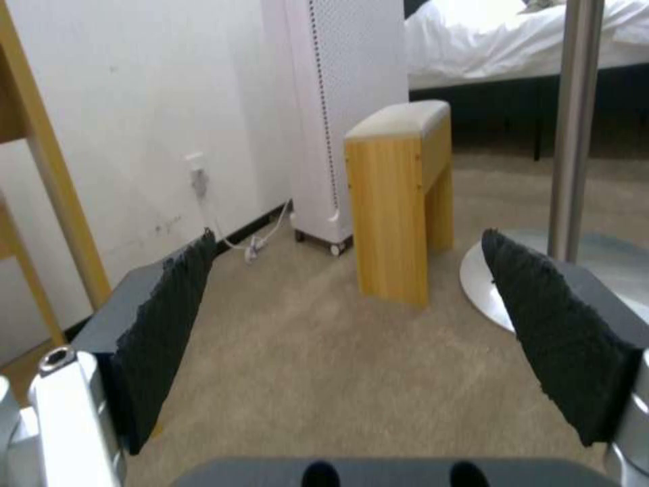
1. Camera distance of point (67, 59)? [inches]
44.6 inches
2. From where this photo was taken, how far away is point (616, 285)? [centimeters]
88.0 centimeters
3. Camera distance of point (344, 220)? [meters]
1.318 meters
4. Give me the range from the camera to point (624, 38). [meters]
1.415 meters
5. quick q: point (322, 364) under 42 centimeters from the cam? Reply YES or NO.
NO
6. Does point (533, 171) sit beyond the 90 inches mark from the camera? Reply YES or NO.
NO
